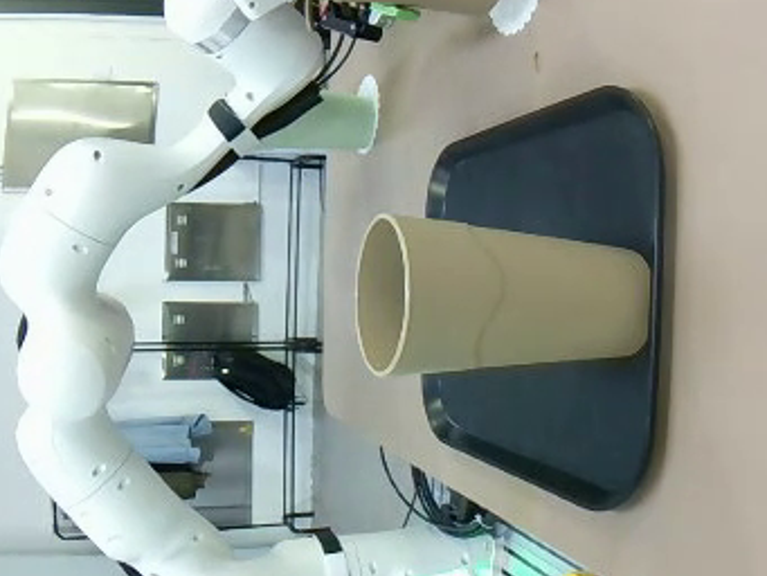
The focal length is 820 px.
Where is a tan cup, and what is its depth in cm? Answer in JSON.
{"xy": [455, 295], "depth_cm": 39.8}
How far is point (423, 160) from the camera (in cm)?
77.9
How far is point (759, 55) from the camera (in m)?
0.359
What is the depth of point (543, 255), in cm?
43.0
